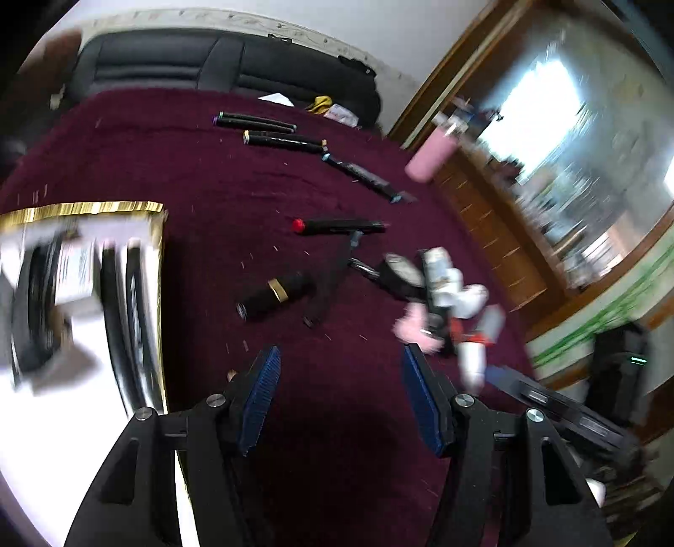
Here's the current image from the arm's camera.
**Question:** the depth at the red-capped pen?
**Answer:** Depth: 12.0in.

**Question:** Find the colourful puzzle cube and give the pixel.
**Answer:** This image doesn't seem to have a colourful puzzle cube in it.

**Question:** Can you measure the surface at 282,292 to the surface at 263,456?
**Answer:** roughly 5.3in

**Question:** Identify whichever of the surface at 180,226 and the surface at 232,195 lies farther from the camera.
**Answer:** The surface at 232,195 is farther.

